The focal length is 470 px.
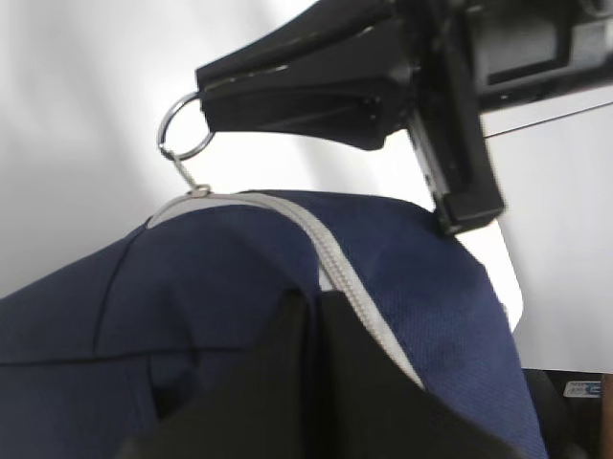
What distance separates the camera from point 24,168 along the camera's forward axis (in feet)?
0.892

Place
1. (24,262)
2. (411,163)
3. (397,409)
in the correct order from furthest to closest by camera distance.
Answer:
(411,163)
(24,262)
(397,409)

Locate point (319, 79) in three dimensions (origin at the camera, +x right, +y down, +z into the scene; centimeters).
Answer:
(0.4, -4.2, 14.7)

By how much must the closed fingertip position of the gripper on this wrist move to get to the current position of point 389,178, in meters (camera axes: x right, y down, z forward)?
(0.094, -0.077, 0.428)

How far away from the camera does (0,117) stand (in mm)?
268

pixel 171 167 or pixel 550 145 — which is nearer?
pixel 171 167

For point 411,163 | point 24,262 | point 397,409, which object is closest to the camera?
point 397,409

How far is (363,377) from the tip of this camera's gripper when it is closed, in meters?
0.043

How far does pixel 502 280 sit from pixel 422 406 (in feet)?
2.177

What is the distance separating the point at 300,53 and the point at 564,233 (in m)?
0.677

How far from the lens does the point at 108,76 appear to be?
12.62 inches

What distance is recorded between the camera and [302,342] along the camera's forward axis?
0.092 m

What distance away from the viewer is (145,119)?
0.334m

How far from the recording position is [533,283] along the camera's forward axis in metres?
0.751

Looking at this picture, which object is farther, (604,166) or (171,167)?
(604,166)

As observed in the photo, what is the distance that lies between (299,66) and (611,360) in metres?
0.783

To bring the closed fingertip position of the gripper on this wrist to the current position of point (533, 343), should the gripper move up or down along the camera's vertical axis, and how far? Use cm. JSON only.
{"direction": "down", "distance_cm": 18.1}

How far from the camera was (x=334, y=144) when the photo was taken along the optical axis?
1.597 ft

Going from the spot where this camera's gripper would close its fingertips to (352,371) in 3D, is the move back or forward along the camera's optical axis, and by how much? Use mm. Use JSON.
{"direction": "back", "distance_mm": 40}

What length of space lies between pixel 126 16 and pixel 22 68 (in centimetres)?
8.9

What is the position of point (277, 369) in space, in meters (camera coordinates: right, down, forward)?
(-0.005, 0.026, 0.079)

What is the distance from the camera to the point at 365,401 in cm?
7.0

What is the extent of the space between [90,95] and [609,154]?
2.089ft

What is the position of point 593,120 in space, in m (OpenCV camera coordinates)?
(0.384, -0.125, 0.637)

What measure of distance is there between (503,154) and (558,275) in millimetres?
204

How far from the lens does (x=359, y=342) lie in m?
0.090

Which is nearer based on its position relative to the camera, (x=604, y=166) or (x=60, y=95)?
(x=60, y=95)
